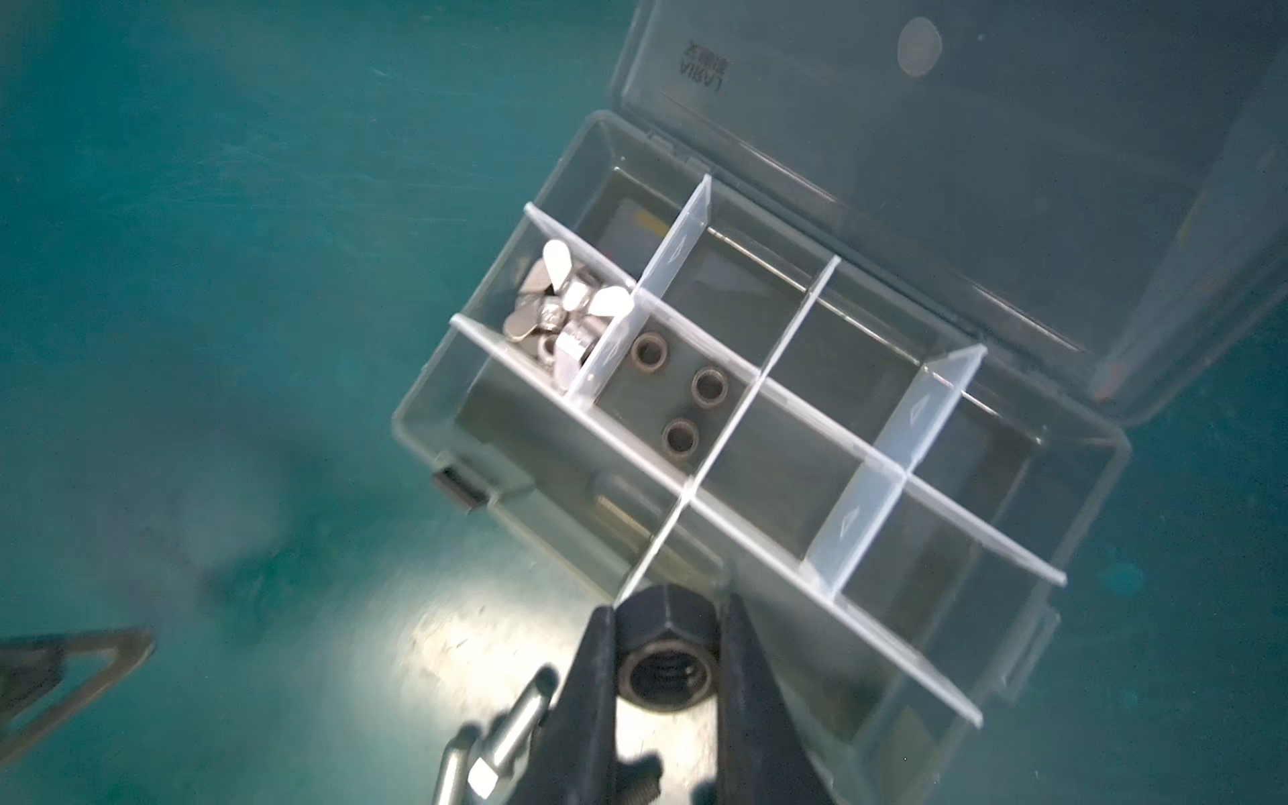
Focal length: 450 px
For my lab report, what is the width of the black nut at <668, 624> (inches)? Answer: Probably around 0.7 in.
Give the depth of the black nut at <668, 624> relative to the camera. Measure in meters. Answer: I'd estimate 0.081 m.
